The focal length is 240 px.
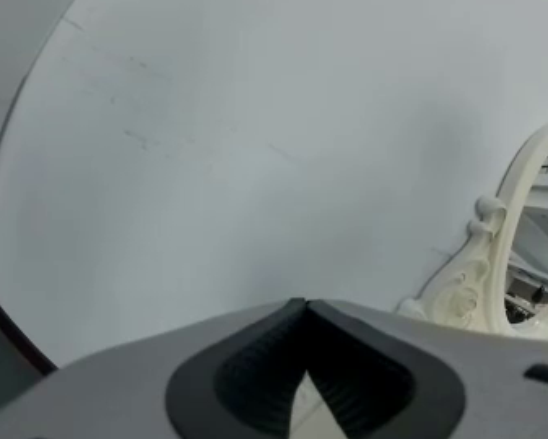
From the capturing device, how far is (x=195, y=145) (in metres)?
0.465

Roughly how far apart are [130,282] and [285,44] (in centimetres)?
61.1

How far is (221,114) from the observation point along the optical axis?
451 mm

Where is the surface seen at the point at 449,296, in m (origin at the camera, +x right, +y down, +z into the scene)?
(0.381, 0.185, 0.458)

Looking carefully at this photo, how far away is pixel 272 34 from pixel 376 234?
470 millimetres

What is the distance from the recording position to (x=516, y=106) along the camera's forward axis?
40.0 centimetres

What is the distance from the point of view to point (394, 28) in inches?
15.40

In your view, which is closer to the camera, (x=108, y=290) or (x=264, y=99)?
(x=264, y=99)

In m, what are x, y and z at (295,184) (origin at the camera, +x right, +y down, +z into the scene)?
(0.040, -0.068, 0.468)

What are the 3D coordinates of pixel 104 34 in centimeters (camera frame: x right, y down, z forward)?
(-42.1, -41.6, 43.1)

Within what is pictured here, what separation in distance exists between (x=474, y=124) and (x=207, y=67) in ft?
1.993

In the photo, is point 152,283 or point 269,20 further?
point 152,283

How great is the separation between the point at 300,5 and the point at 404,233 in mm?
543

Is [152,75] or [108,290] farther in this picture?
[108,290]

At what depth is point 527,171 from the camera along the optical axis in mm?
389

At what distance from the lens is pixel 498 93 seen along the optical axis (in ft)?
1.308

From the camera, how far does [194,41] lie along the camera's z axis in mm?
426

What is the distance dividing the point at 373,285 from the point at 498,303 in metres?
0.335

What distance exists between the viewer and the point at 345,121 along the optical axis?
0.439m

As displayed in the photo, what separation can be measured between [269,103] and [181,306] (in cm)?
46.7

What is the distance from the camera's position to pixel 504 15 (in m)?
0.346
